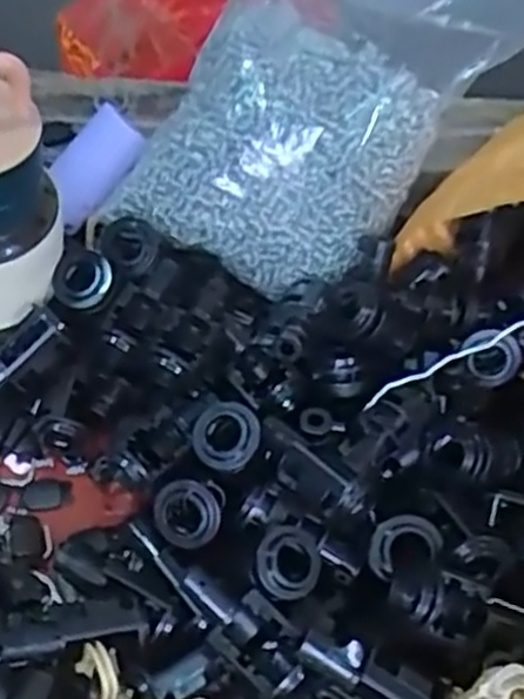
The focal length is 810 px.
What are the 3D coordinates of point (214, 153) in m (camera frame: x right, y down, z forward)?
(-0.023, -0.088, 0.377)

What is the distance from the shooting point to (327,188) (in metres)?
0.38

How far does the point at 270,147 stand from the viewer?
37.3cm

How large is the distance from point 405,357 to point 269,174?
0.338 ft

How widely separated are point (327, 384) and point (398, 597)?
10.2cm

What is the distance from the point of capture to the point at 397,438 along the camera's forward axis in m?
0.34

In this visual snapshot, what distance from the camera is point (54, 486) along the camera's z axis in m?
0.34

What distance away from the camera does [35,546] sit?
323 mm

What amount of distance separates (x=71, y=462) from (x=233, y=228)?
13.2 centimetres

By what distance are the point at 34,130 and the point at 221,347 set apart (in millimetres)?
120

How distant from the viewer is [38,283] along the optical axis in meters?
0.36

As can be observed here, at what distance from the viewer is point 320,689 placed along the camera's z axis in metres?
0.29

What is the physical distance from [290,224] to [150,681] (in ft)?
0.69

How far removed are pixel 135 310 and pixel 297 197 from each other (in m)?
0.09

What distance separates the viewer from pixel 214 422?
1.048ft

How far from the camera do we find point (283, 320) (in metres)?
0.37

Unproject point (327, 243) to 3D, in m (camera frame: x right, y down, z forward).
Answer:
(0.029, -0.048, 0.392)

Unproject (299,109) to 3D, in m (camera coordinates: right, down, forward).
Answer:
(0.014, -0.104, 0.372)
